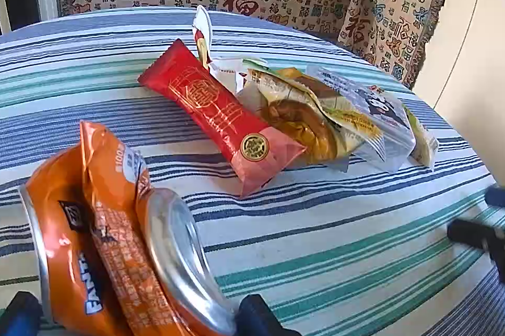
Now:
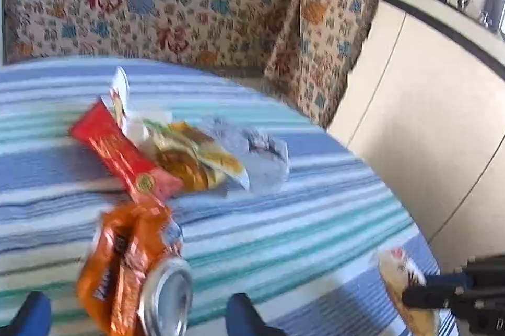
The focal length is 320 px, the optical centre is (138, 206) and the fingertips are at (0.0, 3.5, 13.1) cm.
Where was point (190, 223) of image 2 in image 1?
[308, 205]
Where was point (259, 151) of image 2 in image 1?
[381, 114]
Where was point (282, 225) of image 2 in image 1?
[410, 212]
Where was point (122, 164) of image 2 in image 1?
[219, 119]
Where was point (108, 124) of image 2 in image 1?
[195, 68]
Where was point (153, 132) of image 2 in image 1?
[260, 77]
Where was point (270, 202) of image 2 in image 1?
[395, 182]
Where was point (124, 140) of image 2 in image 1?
[219, 87]
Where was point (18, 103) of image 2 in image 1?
[76, 53]
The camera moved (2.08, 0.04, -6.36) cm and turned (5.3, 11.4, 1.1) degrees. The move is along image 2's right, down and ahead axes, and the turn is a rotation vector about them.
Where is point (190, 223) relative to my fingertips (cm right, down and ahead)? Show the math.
Match in image 1: (308, 205)
Lens distortion: too large to triangulate
Estimated depth ≈ 21.9 cm
Right of the camera = (x - centre x) · depth / focal length = (190 - 138) · 21.9 / 320 = 3.6 cm
Down from the camera = (y - centre y) · depth / focal length = (223 - 206) · 21.9 / 320 = 1.2 cm
From the fingertips = (right, down, depth) - fingertips = (3.6, 1.2, 21.9) - (0.0, 3.5, 13.1) = (3.6, -2.3, 8.8) cm
Would the fingertips close on that exact spot? no
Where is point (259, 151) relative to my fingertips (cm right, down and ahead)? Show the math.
Match in image 1: (381, 114)
Lens distortion: too large to triangulate
Estimated depth ≈ 24.7 cm
Right of the camera ≈ 10.0 cm
Down from the camera ≈ -4.6 cm
From the fingertips = (right, down, depth) - fingertips = (10.0, -4.6, 24.7) - (0.0, 3.5, 13.1) = (10.0, -8.1, 11.6) cm
Would the fingertips close on that exact spot? no
